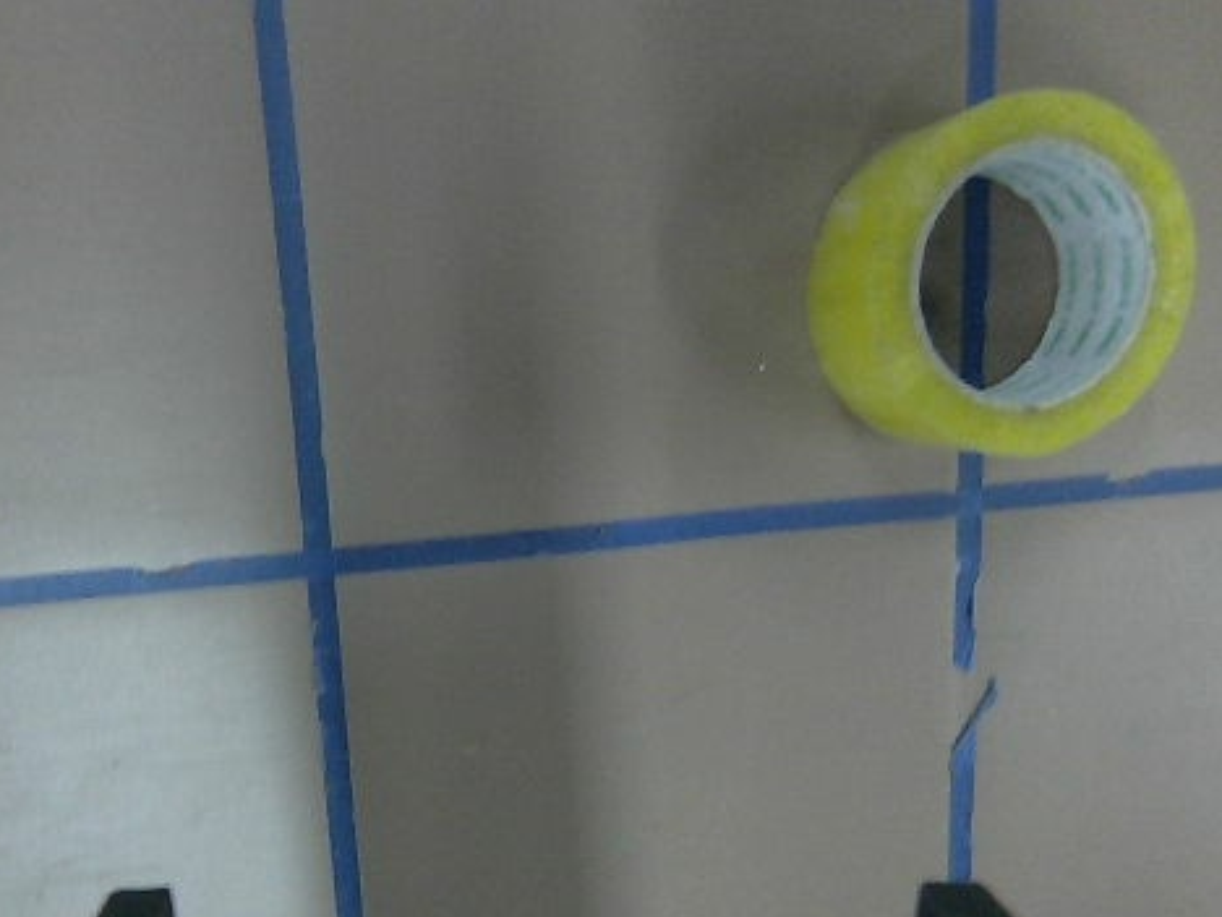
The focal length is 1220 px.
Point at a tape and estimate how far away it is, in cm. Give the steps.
Position in the image: (1069, 152)
Opposite edges: (810, 274), (1194, 274)
Apparent span = 1194 - 810 = 384 px
True span ≈ 12.1 cm
Depth = focal length × true span / apparent span = 1220 × 12.1 / 384 = 38.4 cm
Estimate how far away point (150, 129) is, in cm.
39.6
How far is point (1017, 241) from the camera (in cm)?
43.7
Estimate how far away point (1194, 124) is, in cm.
43.6
